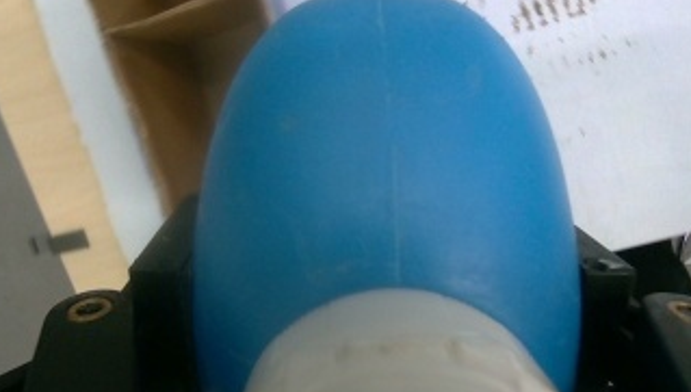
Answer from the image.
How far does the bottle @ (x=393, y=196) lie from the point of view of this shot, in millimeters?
68 mm
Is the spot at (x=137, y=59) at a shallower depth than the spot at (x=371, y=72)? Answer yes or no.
no
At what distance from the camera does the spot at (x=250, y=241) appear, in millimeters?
69 mm
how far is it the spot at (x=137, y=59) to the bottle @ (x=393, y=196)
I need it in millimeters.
286 mm
